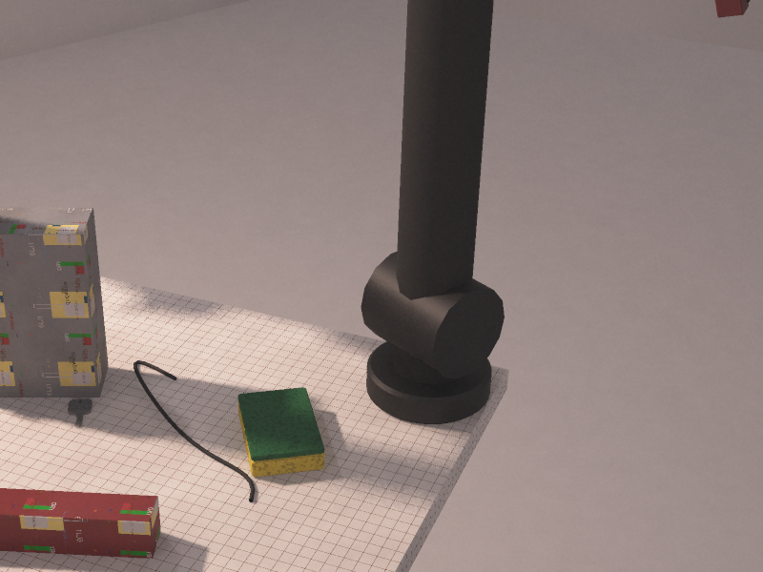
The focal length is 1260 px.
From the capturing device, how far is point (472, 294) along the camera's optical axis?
1301 millimetres

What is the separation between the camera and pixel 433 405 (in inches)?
52.65

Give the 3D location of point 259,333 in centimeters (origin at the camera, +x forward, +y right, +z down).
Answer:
(150.7, -14.5, 5.6)

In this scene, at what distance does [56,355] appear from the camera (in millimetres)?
1351

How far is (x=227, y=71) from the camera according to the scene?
4.875 meters

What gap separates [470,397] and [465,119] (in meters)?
0.311

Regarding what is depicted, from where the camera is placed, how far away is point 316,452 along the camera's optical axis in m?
1.266

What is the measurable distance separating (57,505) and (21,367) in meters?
0.250

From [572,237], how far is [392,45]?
178.3cm

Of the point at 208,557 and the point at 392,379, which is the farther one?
the point at 392,379

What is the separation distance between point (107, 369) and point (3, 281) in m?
0.177

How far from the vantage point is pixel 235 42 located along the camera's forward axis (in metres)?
5.181

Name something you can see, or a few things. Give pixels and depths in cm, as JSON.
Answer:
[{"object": "sponge", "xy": [280, 432], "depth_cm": 128.9}]

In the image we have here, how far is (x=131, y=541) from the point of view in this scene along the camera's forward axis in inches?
45.25

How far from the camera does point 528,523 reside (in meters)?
2.596

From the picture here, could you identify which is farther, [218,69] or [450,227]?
[218,69]

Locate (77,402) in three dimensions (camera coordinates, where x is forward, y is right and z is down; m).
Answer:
(1.365, -0.329, 0.127)

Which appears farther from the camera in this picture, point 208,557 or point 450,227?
point 450,227
